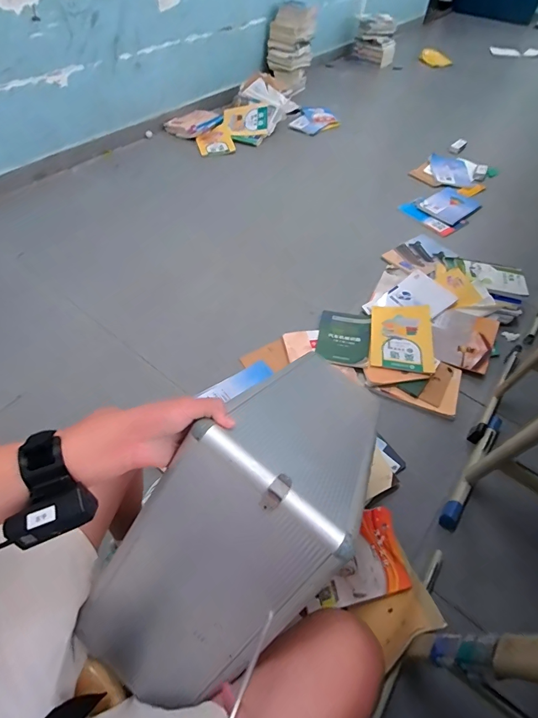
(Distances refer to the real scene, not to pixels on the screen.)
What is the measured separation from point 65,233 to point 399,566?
1.811m

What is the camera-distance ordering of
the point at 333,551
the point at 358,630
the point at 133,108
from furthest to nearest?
the point at 133,108 > the point at 358,630 > the point at 333,551

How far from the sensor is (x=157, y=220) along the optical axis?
1718mm

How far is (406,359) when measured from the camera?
3.802 ft

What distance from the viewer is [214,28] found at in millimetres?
2010

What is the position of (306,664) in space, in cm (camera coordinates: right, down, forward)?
(3.9, 31.6, 37.9)

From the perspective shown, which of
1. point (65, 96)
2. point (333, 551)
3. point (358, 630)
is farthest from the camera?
point (65, 96)

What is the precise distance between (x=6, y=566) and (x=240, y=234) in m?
1.707

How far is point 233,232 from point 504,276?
1.223 metres

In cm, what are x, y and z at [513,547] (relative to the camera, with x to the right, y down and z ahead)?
(52.1, 40.0, 77.7)

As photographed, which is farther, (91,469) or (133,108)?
(133,108)

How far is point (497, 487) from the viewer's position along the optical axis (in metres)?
0.898

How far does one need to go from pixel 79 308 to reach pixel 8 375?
0.373 metres

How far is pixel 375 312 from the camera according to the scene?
128.0 centimetres

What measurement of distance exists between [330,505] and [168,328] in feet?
4.783

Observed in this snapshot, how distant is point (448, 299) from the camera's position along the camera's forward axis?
123.9 centimetres

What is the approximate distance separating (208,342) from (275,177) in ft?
3.108

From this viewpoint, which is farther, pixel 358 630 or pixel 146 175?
pixel 146 175

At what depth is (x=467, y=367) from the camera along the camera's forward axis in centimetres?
116.5

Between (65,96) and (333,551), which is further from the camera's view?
(65,96)

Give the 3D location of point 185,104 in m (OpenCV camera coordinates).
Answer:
(-0.480, -1.460, 2.100)

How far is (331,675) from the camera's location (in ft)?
1.198

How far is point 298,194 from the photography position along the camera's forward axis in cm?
188.2
